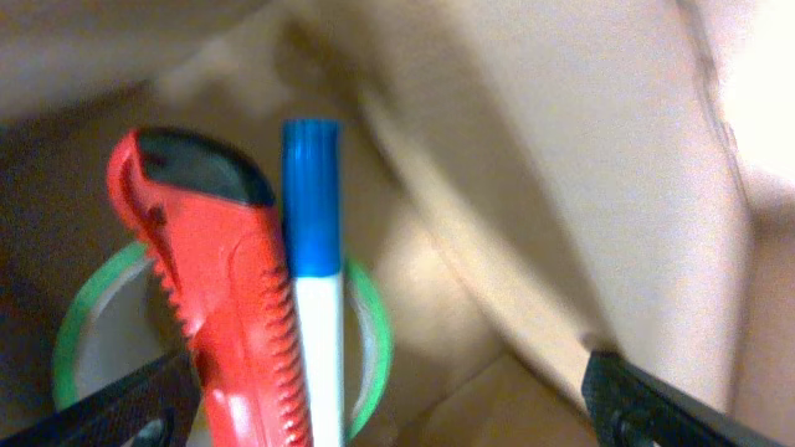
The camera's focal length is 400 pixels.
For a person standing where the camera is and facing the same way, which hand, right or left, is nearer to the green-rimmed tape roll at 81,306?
left

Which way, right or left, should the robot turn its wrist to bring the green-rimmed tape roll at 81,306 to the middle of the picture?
left

